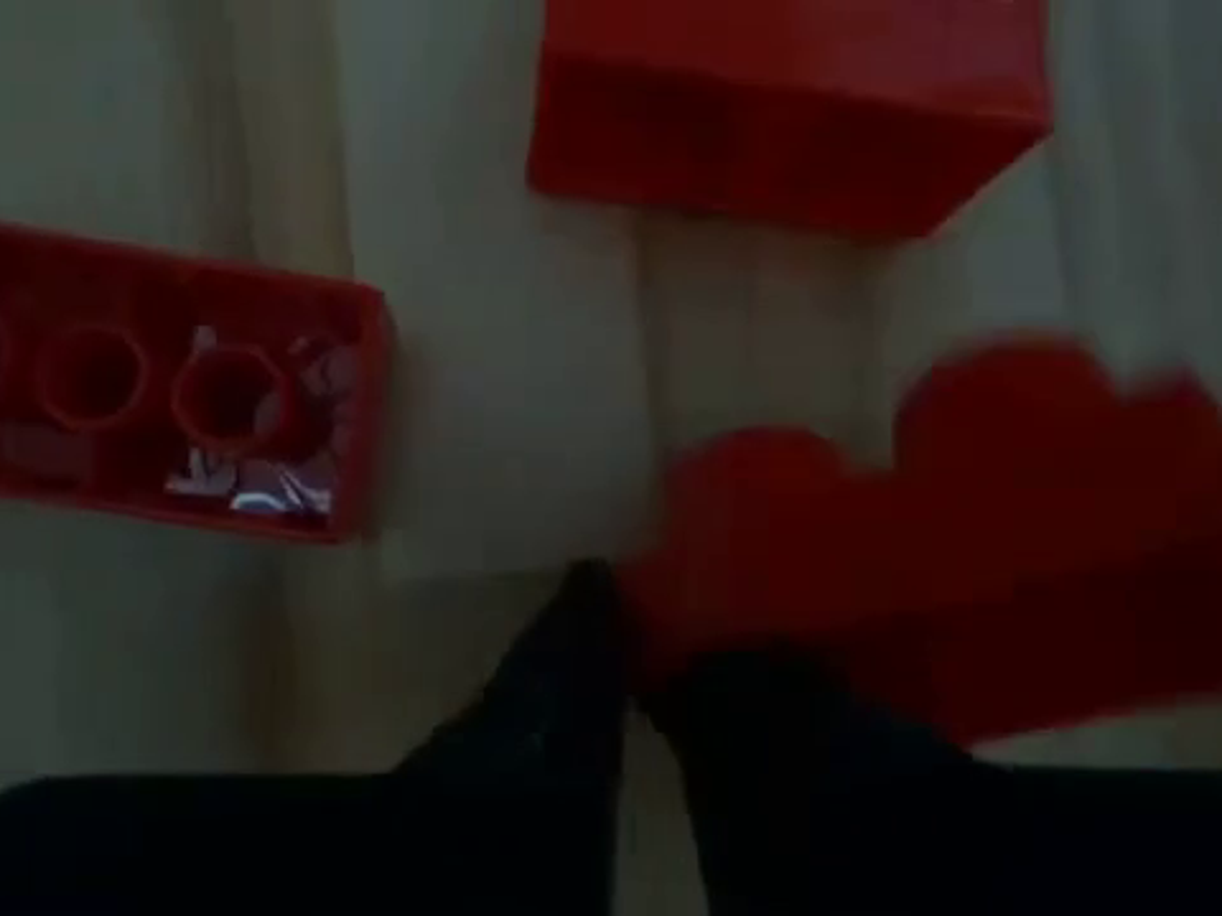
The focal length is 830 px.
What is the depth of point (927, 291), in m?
0.131
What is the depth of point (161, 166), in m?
0.121
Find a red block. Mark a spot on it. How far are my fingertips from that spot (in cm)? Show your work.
Where the fingertips would meet: at (649, 603), depth: about 10.9 cm
Red block: at (800, 113), depth: about 10.3 cm
Forward = object depth - fingertip depth = 10.3 - 10.9 = -0.6 cm
Right of the fingertips: about 1.9 cm
Down from the fingertips: about -6.2 cm
Total distance = sqrt(forward^2 + right^2 + down^2) = sqrt((-0.6)^2 + 1.9^2 + (-6.2)^2) = 6.5 cm
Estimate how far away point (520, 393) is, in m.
0.124
